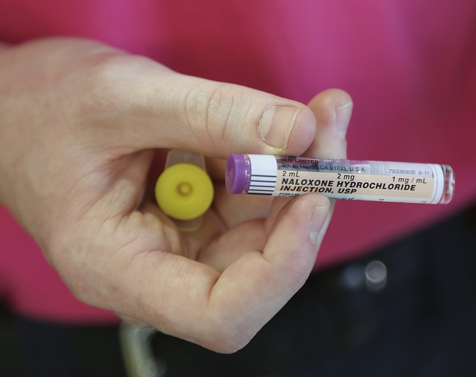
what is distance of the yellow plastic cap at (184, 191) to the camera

Around 23.8 cm

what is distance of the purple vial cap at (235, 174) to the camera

Around 20.4 cm

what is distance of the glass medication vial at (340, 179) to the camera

Around 21.3 cm

